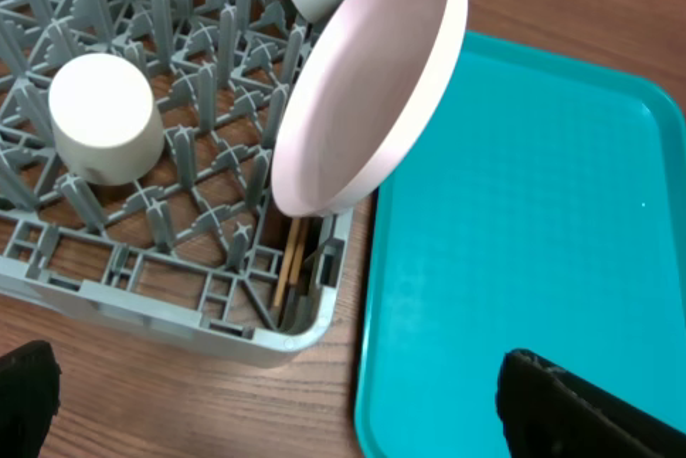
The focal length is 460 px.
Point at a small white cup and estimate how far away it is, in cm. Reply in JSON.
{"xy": [107, 122], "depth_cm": 26.1}
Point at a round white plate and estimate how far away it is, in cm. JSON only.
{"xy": [379, 68], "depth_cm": 30.5}
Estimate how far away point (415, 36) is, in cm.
26.8
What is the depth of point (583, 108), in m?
0.464
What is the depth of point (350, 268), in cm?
37.2
